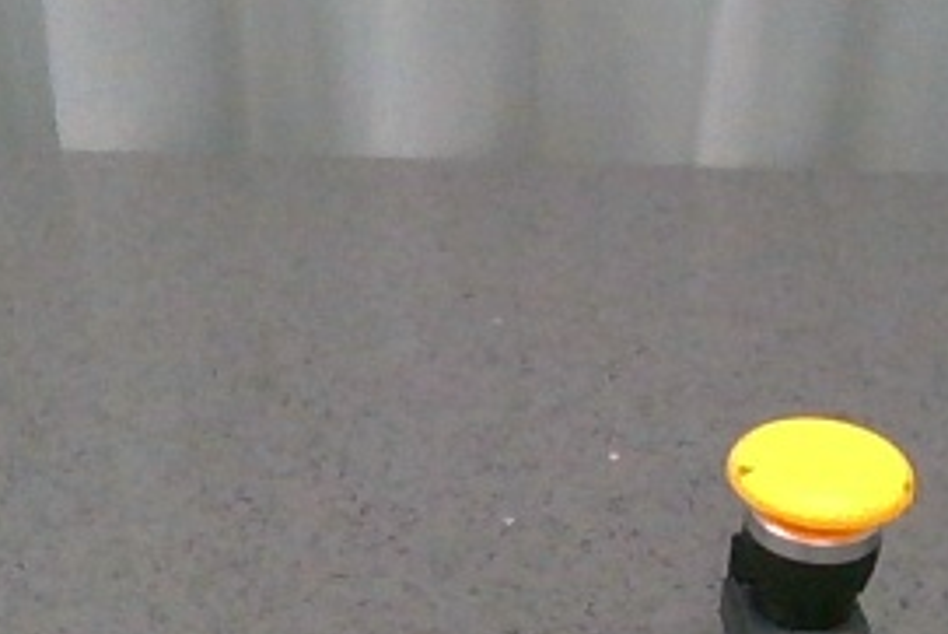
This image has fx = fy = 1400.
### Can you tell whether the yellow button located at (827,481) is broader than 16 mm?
yes

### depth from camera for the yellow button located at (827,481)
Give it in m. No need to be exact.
It's about 0.29 m away.

